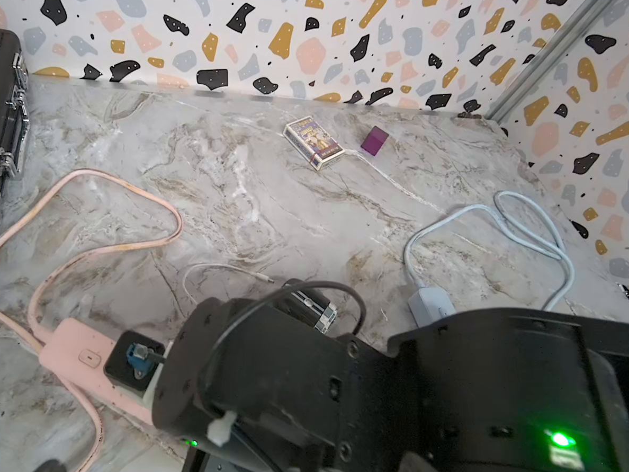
What's the z-distance of the desk at (x=279, y=189) from the camera (mm)? Format: JSON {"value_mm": 533}
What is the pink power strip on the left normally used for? Supplying electricity to plugged-in devices
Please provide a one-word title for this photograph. Tabletop
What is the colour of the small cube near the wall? The small cube is purple.
